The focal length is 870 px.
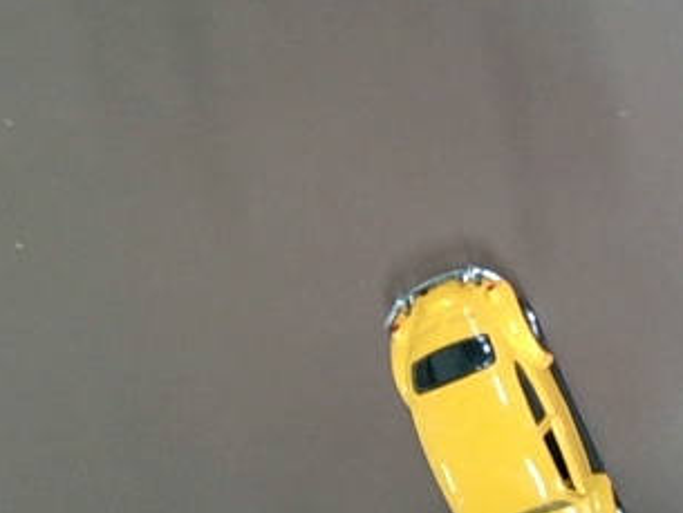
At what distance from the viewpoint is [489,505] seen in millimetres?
252

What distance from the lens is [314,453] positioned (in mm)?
299

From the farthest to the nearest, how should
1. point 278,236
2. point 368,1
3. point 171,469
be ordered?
point 171,469 > point 278,236 > point 368,1

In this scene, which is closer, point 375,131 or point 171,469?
point 375,131

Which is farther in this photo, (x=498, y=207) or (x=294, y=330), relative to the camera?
(x=294, y=330)

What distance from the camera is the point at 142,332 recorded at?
31.3 cm

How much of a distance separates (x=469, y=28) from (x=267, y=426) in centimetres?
14.8

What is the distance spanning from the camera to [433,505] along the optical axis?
28.8 centimetres

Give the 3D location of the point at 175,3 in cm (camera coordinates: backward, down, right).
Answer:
(-29.2, -8.2, -5.2)

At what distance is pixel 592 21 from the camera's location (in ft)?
0.819

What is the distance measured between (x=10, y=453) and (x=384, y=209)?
0.169 metres

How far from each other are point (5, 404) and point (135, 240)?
0.270ft

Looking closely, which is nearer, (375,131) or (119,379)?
(375,131)

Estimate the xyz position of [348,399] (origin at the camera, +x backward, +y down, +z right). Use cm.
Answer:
(-29.3, 4.8, 0.3)

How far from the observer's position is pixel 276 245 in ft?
0.960

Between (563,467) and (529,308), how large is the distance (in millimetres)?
50

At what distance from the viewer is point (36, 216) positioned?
320 millimetres

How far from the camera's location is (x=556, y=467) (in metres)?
0.246

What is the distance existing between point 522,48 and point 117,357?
175mm

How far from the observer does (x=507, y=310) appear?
256 millimetres

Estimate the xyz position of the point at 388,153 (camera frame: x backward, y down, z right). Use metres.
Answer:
(-0.276, -0.033, 0.016)

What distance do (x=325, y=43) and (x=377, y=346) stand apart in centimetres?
9.8

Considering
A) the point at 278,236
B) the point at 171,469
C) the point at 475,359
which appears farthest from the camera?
the point at 171,469
